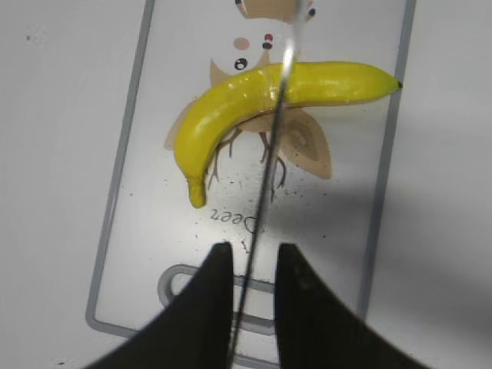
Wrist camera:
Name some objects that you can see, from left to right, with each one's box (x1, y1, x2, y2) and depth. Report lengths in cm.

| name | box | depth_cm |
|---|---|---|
| white cutting board | [95, 0, 406, 363] | 31.4 |
| yellow banana | [174, 62, 401, 208] | 28.1 |

